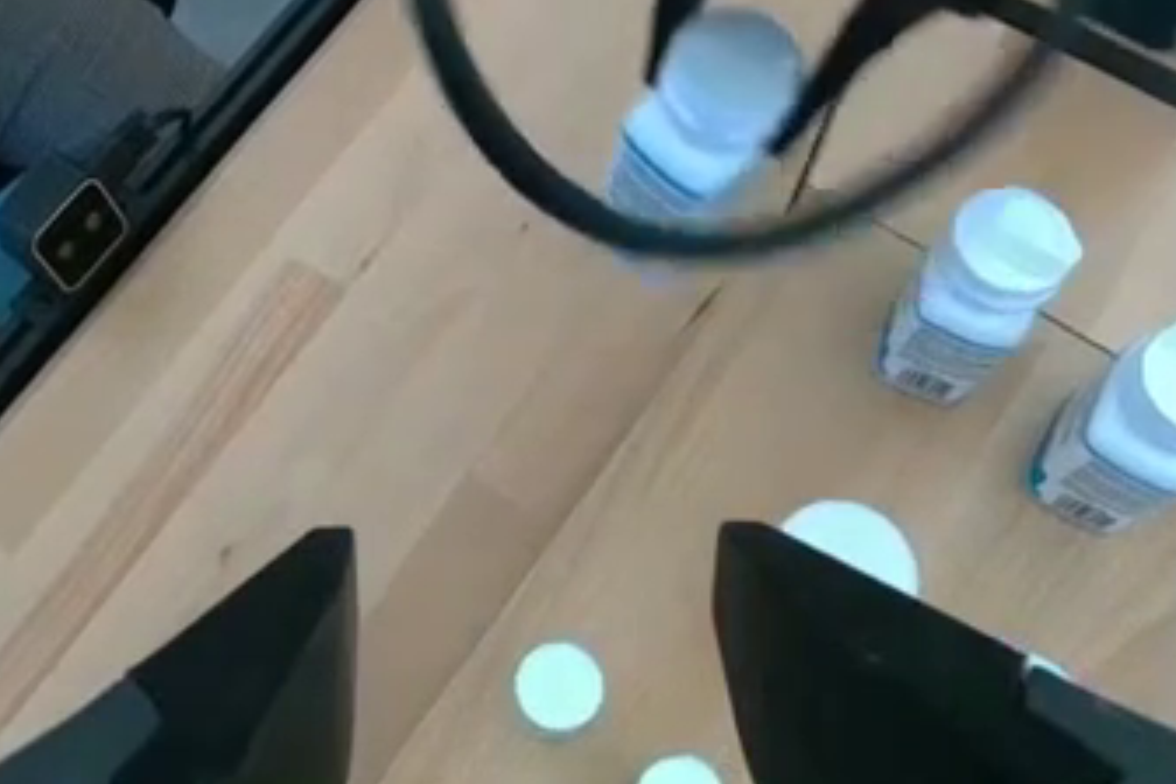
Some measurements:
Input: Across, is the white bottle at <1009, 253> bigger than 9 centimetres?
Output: no
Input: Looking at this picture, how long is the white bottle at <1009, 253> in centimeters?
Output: 8.3
